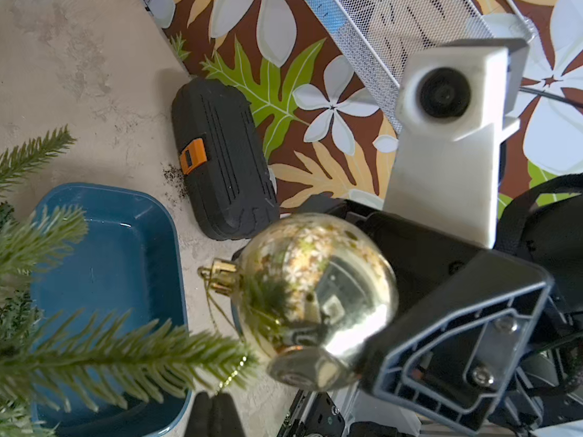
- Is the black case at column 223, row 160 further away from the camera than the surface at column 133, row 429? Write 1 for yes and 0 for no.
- 1
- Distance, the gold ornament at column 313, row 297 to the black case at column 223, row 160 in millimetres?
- About 447 mm apart.
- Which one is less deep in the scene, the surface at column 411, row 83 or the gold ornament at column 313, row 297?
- Going with the gold ornament at column 313, row 297.
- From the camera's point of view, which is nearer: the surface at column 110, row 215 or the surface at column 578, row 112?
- The surface at column 110, row 215 sits closer.
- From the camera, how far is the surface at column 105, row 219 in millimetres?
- The surface at column 105, row 219 sits about 405 mm away.
